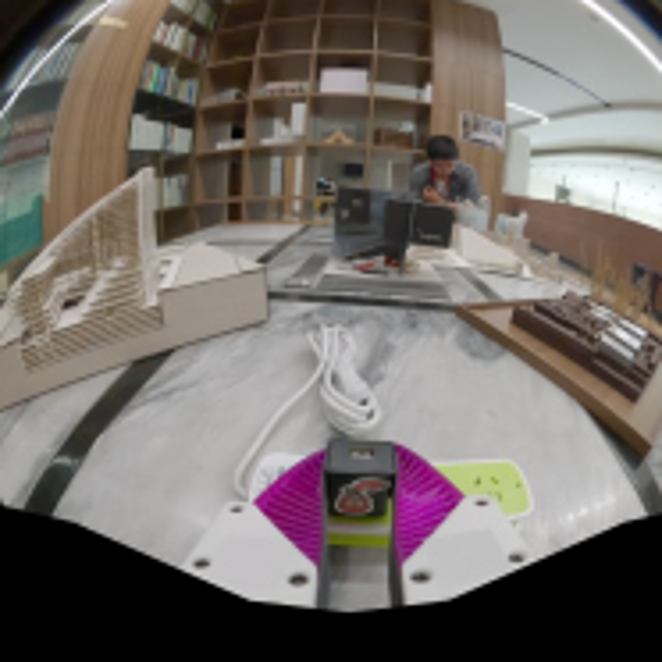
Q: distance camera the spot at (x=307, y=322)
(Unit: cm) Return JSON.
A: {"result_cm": 50.0}
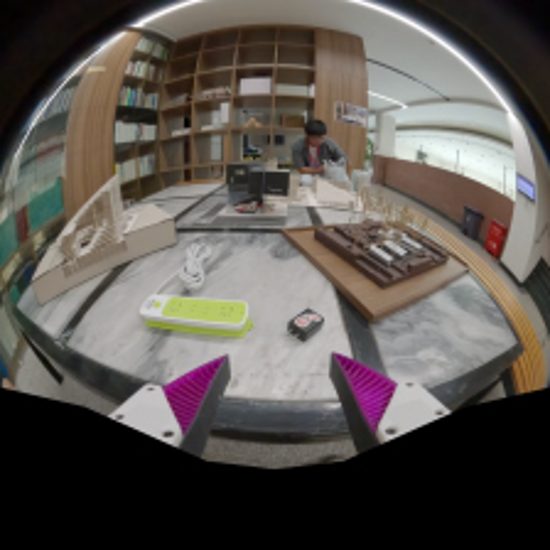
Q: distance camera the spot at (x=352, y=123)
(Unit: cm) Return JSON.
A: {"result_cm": 223.2}
